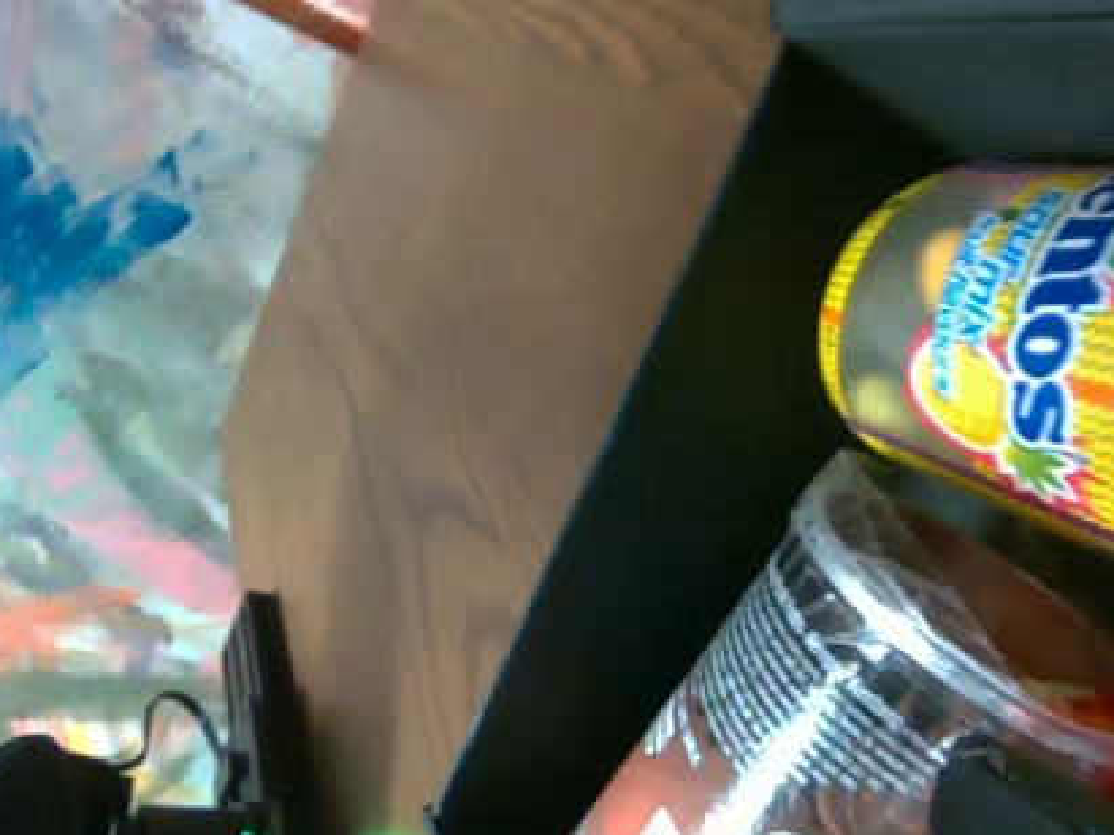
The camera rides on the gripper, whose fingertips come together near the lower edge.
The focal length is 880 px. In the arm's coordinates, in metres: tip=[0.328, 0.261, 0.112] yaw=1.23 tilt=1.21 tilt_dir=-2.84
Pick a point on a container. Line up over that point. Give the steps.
Container: pixel (1101, 326)
Spot straight below the gripper: (855, 824)
Gap right in the picture ≈ 0.046 m
Gap up in the picture ≈ 0.058 m
Picture right, in the arm's axes = (cos(yaw), sin(yaw)) = (cos(1.23), sin(1.23)) = (0.334, 0.942)
Picture up, in the arm's axes = (-sin(yaw), cos(yaw)) = (-0.942, 0.334)
Move = gap right × picture right + gap up × picture up = 0.046 × (0.334, 0.942) + 0.058 × (-0.942, 0.334) = (-0.039, 0.063) m
Goal = tip + move = (0.328, 0.261) + (-0.039, 0.063) = (0.289, 0.324) m
Distance to move = √((-0.039)² + 0.063²) = 0.074 m
Lined up before moving (within 0.02 m)? 0.074 ≥ 0.02, so no
